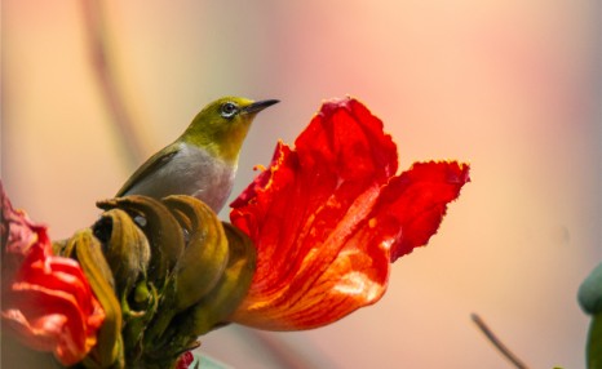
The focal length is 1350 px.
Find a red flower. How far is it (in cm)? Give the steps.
Pixel: (336, 219)
Edge pixels: (246, 323), (395, 147)
Apparent span = √((395 - 246)² + (323 - 147)²) = 231 px
True span ≈ 9.5 cm
Depth = focal length × true span / apparent span = 1350 × 9.5 / 231 = 55.5 cm
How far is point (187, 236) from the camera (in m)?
0.523
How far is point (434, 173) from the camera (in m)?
0.560
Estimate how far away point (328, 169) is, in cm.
55.8
